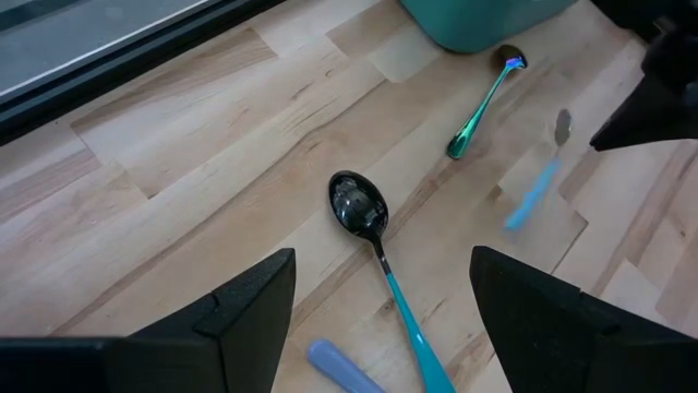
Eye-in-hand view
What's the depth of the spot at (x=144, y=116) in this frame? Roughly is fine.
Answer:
0.28 metres
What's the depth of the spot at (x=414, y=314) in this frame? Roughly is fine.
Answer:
0.27 metres
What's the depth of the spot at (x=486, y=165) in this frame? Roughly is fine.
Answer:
0.33 metres
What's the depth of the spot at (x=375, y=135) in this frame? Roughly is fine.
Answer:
0.32 metres
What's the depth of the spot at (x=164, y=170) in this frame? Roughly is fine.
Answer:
0.27 metres
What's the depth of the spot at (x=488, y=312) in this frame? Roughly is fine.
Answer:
0.10 metres
